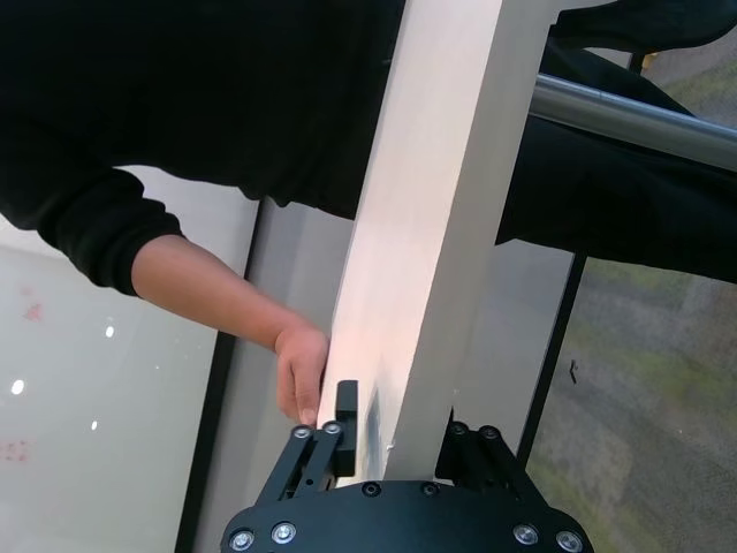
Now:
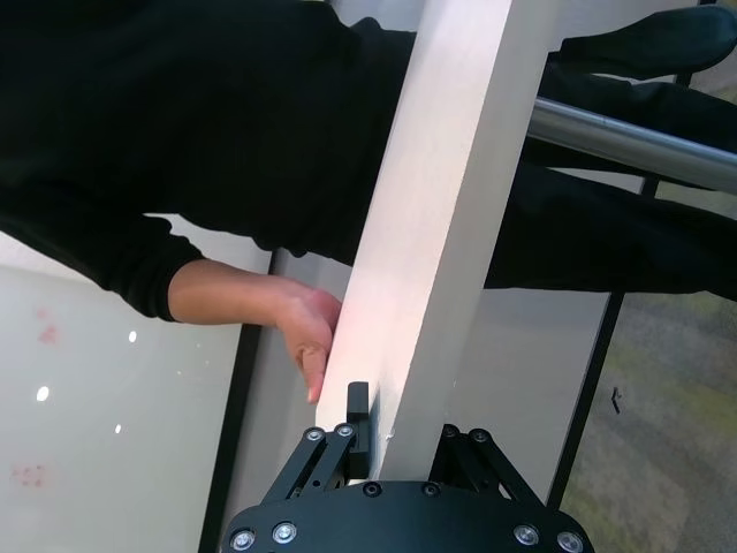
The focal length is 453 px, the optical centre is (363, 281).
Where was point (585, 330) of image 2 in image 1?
[546, 308]
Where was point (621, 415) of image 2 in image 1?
[577, 385]
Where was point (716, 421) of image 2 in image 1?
[656, 381]
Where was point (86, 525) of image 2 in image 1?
[69, 501]
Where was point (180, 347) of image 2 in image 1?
[162, 325]
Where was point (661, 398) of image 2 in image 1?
[611, 366]
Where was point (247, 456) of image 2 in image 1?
[227, 431]
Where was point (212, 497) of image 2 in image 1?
[194, 471]
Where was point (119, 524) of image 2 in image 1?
[101, 500]
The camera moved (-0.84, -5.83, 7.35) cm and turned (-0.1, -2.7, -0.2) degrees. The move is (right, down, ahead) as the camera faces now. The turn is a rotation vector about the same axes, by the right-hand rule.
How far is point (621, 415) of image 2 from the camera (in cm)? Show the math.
Match in image 1: (577, 385)
Lens distortion: small
With the camera's turn undone = (577, 385) rotated by (0.1, 2.7, 0.2) degrees = (603, 387)
Disparity in y = 387 - 415 = -28 px
Pixels from centre = 387 - 281 = 106 px
Depth = (focal length × move down - pixels from centre × move ahead) / disparity = (453 × (-5.83) - 106 × 7.35) / (-28) = (-2640.99 - 779.1) / (-28) = -3420.09 / (-28) = 122.1 cm
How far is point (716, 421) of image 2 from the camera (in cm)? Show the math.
Match in image 1: (656, 381)
Lens distortion: small
With the camera's turn undone = (656, 381) rotated by (0.1, 2.7, 0.2) degrees = (687, 385)
Disparity in y = 385 - 421 = -36 px
Pixels from centre = 385 - 281 = 104 px
Depth = (focal length × move down - pixels from centre × move ahead) / disparity = (453 × (-5.83) - 104 × 7.35) / (-36) = (-2640.99 - 764.4) / (-36) = -3405.39 / (-36) = 94.6 cm
